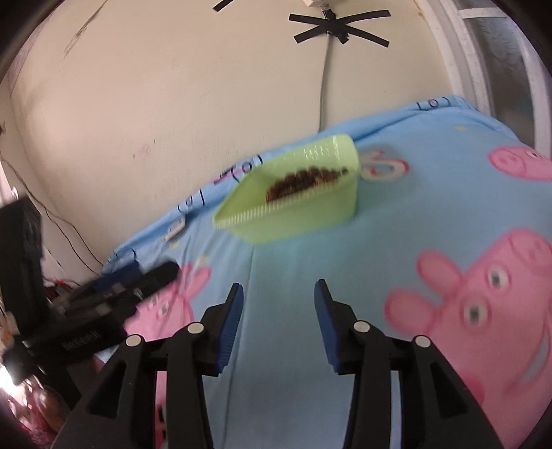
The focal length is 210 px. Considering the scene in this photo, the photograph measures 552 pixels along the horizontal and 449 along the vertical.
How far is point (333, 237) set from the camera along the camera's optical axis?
0.671 ft

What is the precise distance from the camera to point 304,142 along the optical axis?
1.283 ft

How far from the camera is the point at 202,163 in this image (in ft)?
1.465

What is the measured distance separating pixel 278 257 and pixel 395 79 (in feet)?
1.461

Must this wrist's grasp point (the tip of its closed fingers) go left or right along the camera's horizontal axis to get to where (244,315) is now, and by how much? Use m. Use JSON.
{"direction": "left", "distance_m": 0.031}

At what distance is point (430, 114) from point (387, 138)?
122 millimetres

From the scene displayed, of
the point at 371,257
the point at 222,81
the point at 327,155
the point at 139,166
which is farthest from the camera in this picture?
the point at 139,166

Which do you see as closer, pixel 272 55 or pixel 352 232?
pixel 352 232

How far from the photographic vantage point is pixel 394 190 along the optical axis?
0.688 ft

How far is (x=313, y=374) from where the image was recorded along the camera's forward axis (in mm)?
114

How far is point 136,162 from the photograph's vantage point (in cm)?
43.3

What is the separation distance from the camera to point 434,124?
10.84 inches

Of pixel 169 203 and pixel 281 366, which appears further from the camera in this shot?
pixel 169 203

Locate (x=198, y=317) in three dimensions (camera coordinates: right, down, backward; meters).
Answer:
(-0.086, 0.088, -0.207)

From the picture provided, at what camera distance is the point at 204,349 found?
70 mm

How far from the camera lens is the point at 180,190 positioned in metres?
0.485

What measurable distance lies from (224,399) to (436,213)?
0.239 meters

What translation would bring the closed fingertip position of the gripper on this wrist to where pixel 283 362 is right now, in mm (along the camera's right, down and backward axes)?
(3, 53, -1)

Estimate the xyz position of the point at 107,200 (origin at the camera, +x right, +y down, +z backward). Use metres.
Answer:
(-0.526, -0.111, -0.493)

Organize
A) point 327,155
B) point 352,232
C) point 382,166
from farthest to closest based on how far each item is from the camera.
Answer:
point 327,155 → point 382,166 → point 352,232

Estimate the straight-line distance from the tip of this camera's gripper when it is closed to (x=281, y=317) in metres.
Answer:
0.045

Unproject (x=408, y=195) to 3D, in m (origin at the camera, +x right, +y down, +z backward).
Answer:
(0.139, -0.043, -0.191)

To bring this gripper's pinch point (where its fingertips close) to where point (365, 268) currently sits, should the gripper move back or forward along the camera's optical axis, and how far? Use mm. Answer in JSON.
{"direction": "forward", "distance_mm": 29}

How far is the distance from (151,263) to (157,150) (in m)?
0.265

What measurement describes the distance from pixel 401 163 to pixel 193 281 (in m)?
0.326

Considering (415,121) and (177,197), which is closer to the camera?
(415,121)

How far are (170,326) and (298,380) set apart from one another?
0.175m
